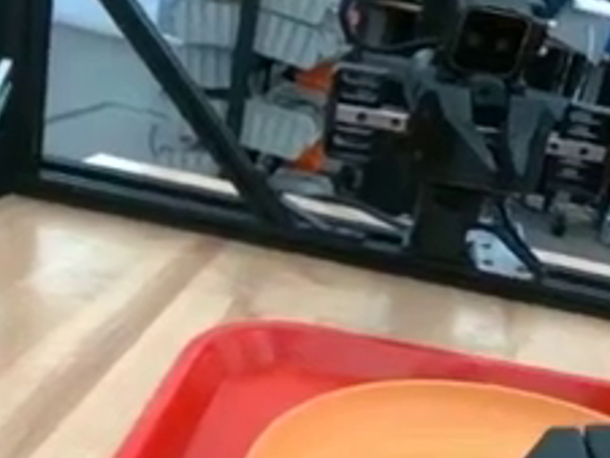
Q: Can you tell me whether the surface at (104,69) or the surface at (519,345) is closer to the camera?
A: The surface at (519,345) sits closer.
Q: Which of the two, the surface at (399,261) or the surface at (367,323), is further from the camera?
A: The surface at (399,261), it's more distant.
Q: Checking: how far is the surface at (567,131) from my camera right now?
A: Around 53.3 cm.
Q: camera to the surface at (543,331) distance pls
A: The depth is 65.7 cm.
Q: For this image, determine the depth of the surface at (253,405).
A: Around 48.2 cm.
